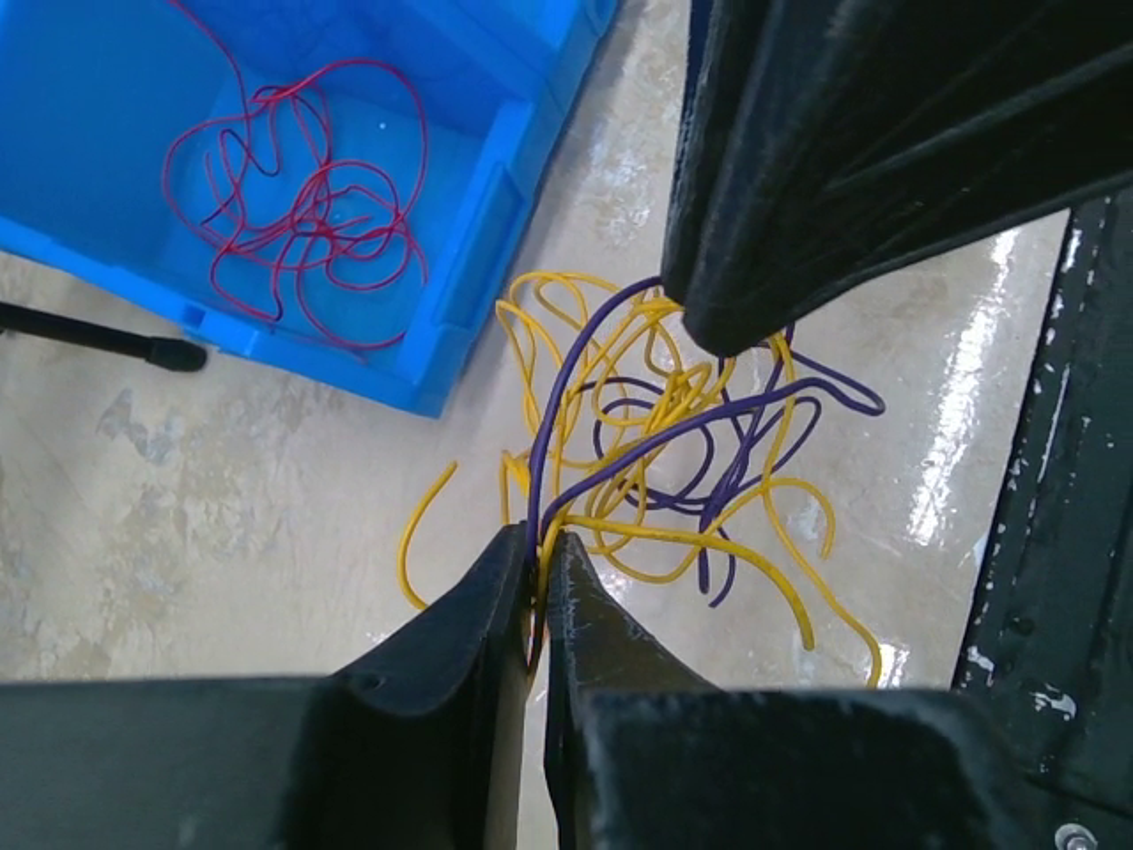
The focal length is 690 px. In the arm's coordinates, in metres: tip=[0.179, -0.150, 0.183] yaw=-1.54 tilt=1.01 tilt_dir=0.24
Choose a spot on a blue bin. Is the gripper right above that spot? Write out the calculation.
Blue bin: at (103, 80)
Spot straight below the gripper: (673, 532)
Error right in the image: about -0.269 m
Error up in the image: about 0.223 m
Image right, in the arm's axes = (cos(yaw), sin(yaw)) = (cos(-1.54), sin(-1.54)) = (0.031, -1.000)
Image up, in the arm's axes = (-sin(yaw), cos(yaw)) = (1.000, 0.031)
Move = error right * image right + error up * image up = -0.269 * (0.031, -1.000) + 0.223 * (1.000, 0.031) = (0.215, 0.276) m
Goal = tip + move = (0.179, -0.150) + (0.215, 0.276) = (0.394, 0.126) m
Distance to move = sqrt(0.215^2 + 0.276^2) = 0.350 m
Lined up (within 0.02 m)? 0.350 >= 0.02, so no
